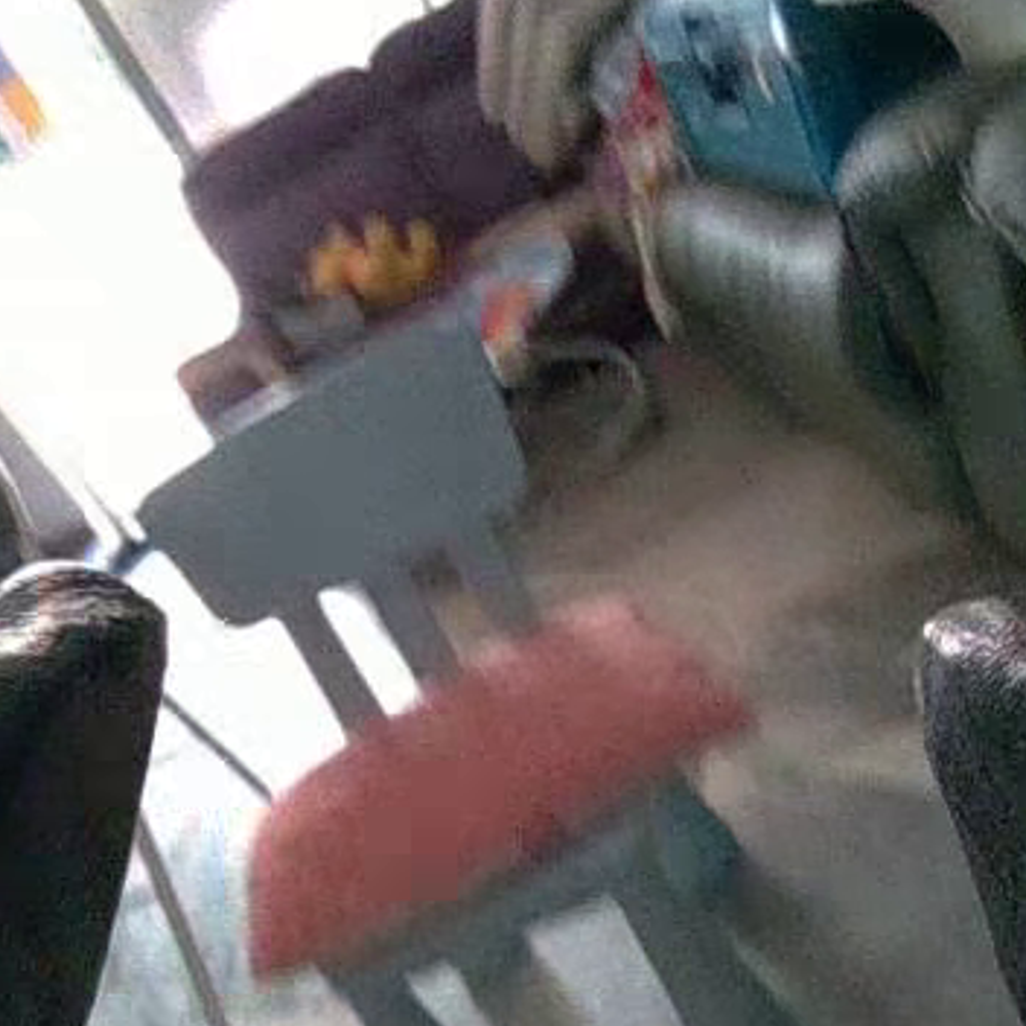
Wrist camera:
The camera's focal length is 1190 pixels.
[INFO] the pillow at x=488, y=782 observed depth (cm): 91
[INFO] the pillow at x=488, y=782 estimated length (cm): 40
